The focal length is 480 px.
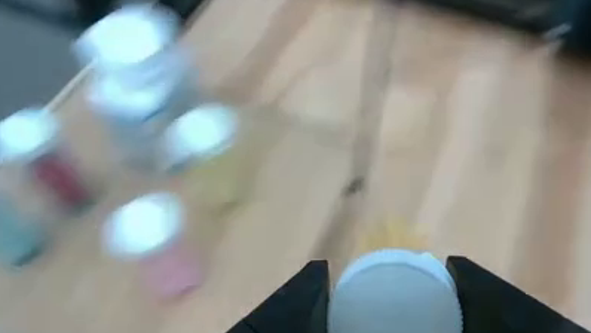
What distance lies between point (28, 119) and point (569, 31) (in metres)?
0.411

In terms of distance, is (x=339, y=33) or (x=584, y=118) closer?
(x=584, y=118)

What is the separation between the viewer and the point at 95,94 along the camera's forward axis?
25.0 centimetres

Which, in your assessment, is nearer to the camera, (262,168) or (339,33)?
(262,168)

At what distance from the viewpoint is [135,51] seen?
24.1cm

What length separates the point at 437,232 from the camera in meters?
0.320

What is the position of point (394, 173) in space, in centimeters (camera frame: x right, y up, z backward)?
(7.3, -0.5, -34.9)

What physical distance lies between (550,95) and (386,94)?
13.8 cm

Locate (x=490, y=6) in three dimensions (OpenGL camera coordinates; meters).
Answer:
(0.179, 0.146, -0.433)

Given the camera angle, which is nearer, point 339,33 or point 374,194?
point 374,194

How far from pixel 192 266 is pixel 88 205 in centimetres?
7.6

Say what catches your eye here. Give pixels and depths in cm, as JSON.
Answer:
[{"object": "white cap", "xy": [397, 318], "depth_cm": 8.7}]

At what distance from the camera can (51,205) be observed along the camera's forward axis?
0.285 metres

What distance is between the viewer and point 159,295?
0.254m

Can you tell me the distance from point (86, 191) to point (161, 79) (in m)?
0.083

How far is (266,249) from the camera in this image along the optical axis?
10.56 inches

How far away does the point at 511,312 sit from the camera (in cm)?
7.3

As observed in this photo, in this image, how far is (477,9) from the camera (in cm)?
43.7
